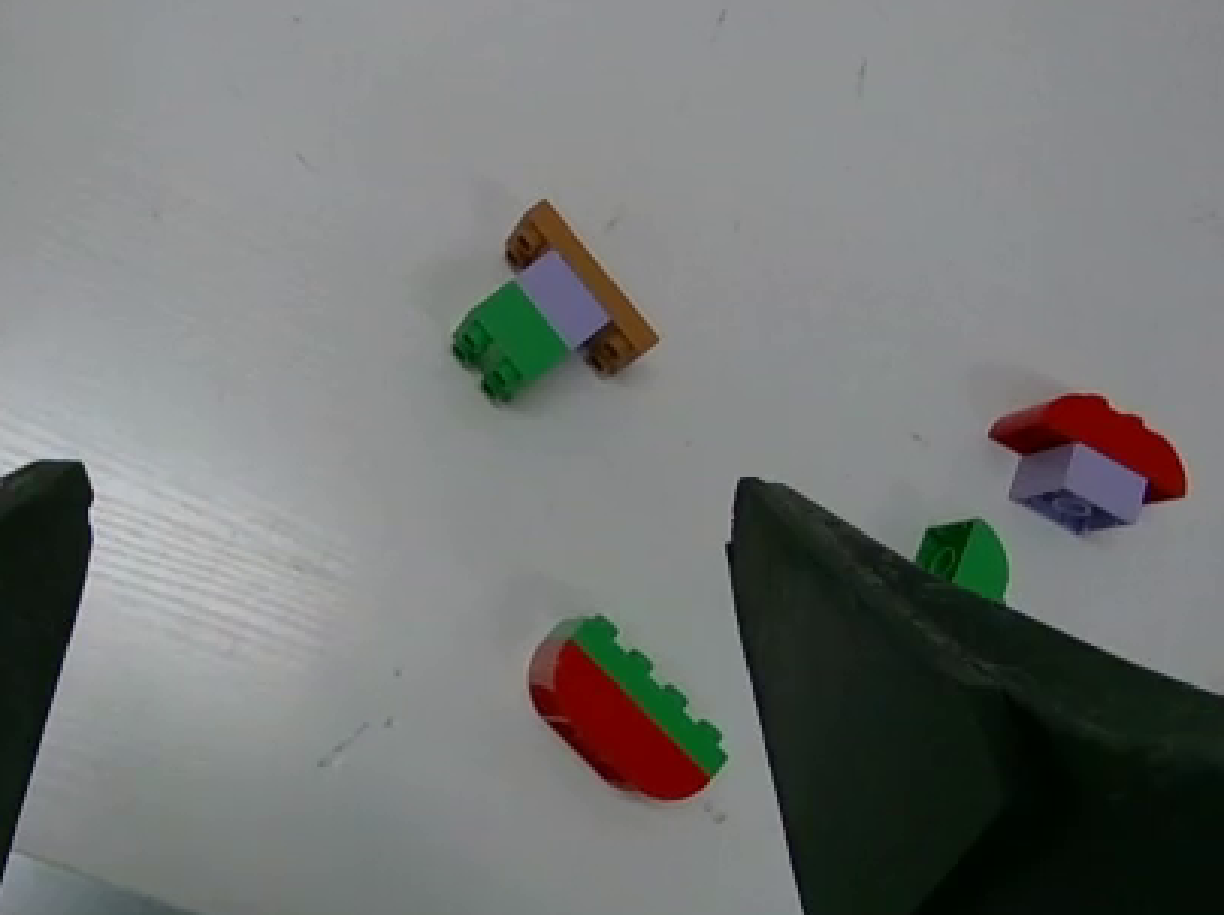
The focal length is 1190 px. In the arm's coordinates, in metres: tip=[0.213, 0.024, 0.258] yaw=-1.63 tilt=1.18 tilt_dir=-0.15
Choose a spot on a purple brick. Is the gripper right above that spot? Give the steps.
Purple brick: pixel (1071, 484)
Going straight down, the gripper lands at: (265, 632)
Error right in the image: about 0.283 m
Error up in the image: about 0.056 m
Image right, in the arm's axes = (cos(yaw), sin(yaw)) = (cos(-1.63), sin(-1.63)) = (-0.059, -0.998)
Image up, in the arm's axes = (-sin(yaw), cos(yaw)) = (0.998, -0.059)
Move = error right * image right + error up * image up = 0.283 * (-0.059, -0.998) + 0.056 * (0.998, -0.059) = (0.039, -0.286) m
Goal = tip + move = (0.213, 0.024) + (0.039, -0.286) = (0.252, -0.262) m
Length of the move = sqrt(0.039^2 + (-0.286)^2) = 0.289 m
Lined up (within 0.02 m)? 0.289 >= 0.02, so no
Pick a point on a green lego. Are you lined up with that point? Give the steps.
Green lego: pixel (965, 554)
Going straight down, the gripper lands at: (265, 632)
Error right in the image: about 0.237 m
Error up in the image: about 0.029 m
Image right, in the arm's axes = (cos(yaw), sin(yaw)) = (cos(-1.63), sin(-1.63)) = (-0.059, -0.998)
Image up, in the arm's axes = (-sin(yaw), cos(yaw)) = (0.998, -0.059)
Move = error right * image right + error up * image up = 0.237 * (-0.059, -0.998) + 0.029 * (0.998, -0.059) = (0.015, -0.238) m
Goal = tip + move = (0.213, 0.024) + (0.015, -0.238) = (0.228, -0.214) m
Length of the move = sqrt(0.015^2 + (-0.238)^2) = 0.238 m
Lined up (within 0.02 m)? 0.238 >= 0.02, so no
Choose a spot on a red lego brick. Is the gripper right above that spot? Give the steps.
Red lego brick: pixel (1086, 418)
Going straight down, the gripper lands at: (265, 632)
Error right in the image: about 0.292 m
Error up in the image: about 0.080 m
Image right, in the arm's axes = (cos(yaw), sin(yaw)) = (cos(-1.63), sin(-1.63)) = (-0.059, -0.998)
Image up, in the arm's axes = (-sin(yaw), cos(yaw)) = (0.998, -0.059)
Move = error right * image right + error up * image up = 0.292 * (-0.059, -0.998) + 0.080 * (0.998, -0.059) = (0.063, -0.296) m
Goal = tip + move = (0.213, 0.024) + (0.063, -0.296) = (0.276, -0.272) m
Length of the move = sqrt(0.063^2 + (-0.296)^2) = 0.303 m
Lined up (within 0.02 m)? 0.303 >= 0.02, so no
